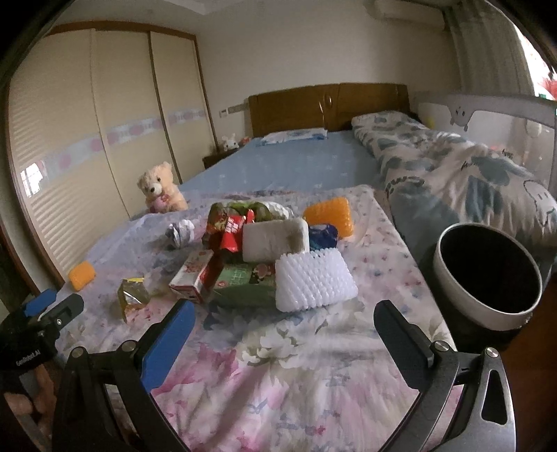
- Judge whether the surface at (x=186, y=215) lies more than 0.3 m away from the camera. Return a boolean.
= true
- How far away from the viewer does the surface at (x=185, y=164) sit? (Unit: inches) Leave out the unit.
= 80
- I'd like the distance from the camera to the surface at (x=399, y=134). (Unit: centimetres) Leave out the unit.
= 117
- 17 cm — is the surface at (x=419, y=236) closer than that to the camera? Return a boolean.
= false
